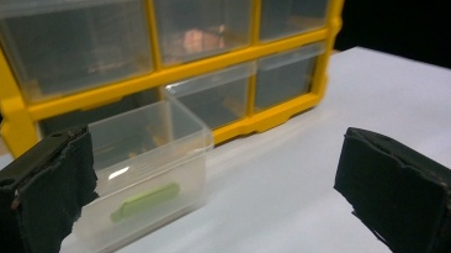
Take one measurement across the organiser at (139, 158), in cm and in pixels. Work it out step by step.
Physical span ≈ 12.8 cm
Edges: (135, 237), (155, 103)
Span in pixels = √((155 − 135)² + (237 − 103)²) = 135 px
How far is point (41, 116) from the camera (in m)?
0.225
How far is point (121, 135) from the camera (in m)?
0.252
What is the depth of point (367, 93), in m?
0.441
